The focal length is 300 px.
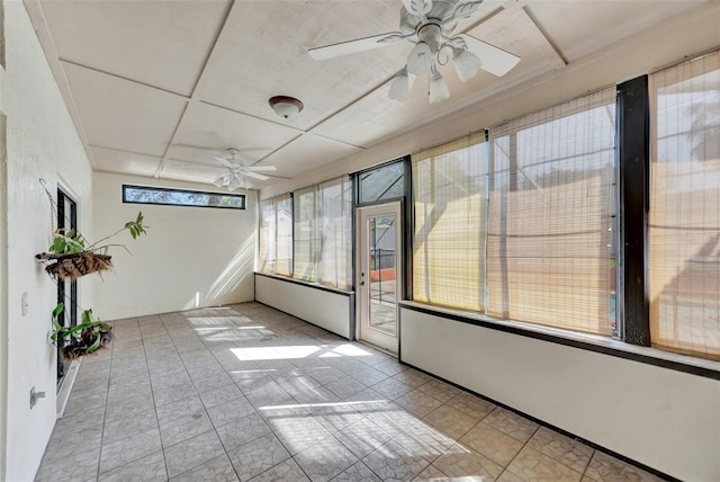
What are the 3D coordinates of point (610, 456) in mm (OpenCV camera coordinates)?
(1734, 1492, 2047)

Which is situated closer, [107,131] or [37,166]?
[37,166]

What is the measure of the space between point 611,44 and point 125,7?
309cm

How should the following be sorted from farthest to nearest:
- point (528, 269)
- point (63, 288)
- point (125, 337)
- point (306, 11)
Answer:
point (125, 337) → point (63, 288) → point (528, 269) → point (306, 11)

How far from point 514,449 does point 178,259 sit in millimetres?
6523

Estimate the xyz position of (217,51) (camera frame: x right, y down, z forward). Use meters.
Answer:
(-0.99, -1.32, 2.06)

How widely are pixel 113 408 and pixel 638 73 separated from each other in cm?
494

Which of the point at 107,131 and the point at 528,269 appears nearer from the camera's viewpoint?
the point at 528,269

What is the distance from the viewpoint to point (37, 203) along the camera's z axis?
1.99 m

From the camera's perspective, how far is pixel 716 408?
1686 mm

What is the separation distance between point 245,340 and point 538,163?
172 inches

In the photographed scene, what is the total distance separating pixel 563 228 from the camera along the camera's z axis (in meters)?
2.31

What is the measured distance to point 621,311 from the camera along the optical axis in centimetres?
209

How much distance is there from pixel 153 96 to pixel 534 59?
321cm

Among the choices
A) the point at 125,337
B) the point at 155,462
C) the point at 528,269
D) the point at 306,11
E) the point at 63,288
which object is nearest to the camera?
the point at 306,11

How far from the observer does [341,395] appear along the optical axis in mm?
2902

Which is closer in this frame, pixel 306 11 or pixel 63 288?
pixel 306 11

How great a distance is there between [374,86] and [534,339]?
8.20 ft

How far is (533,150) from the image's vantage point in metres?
2.48

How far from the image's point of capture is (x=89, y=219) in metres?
4.64

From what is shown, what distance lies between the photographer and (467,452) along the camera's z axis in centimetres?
212

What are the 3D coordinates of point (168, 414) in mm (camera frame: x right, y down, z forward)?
(-1675, 1517, 2580)

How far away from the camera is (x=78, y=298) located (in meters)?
3.79
